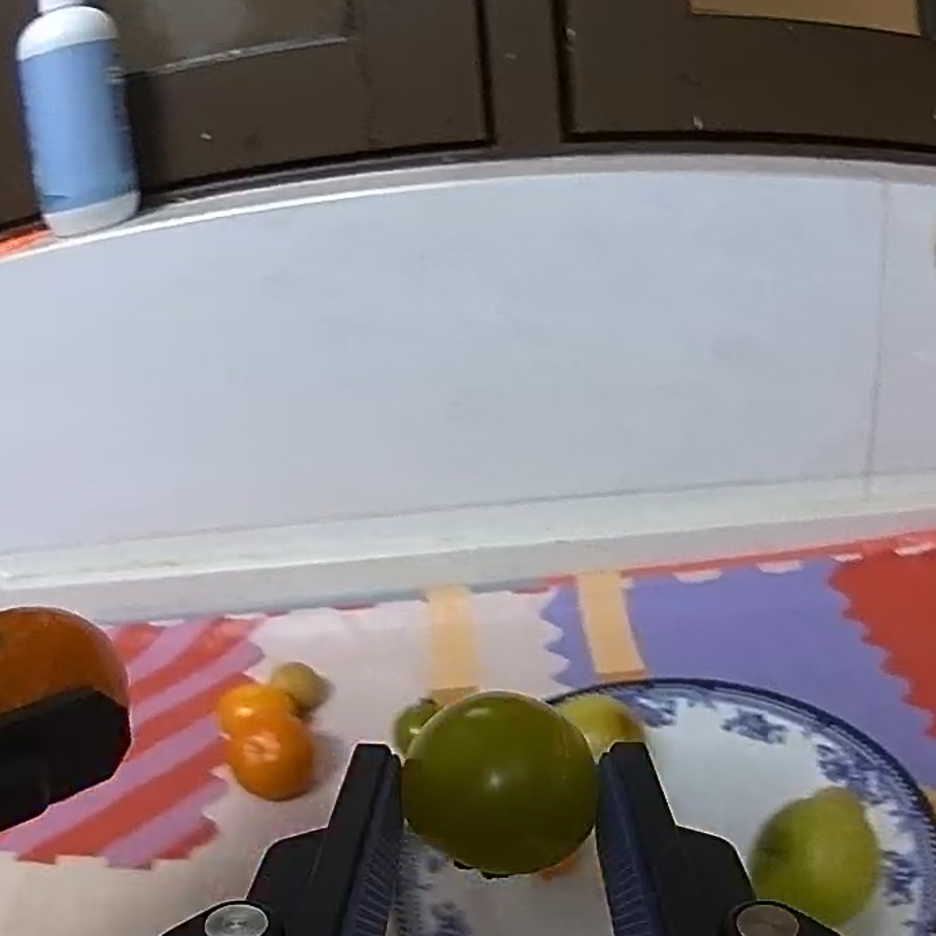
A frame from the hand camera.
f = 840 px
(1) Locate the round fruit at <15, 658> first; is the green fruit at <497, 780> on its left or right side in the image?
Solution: right
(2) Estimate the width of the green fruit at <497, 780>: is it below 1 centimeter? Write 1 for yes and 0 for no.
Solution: 0
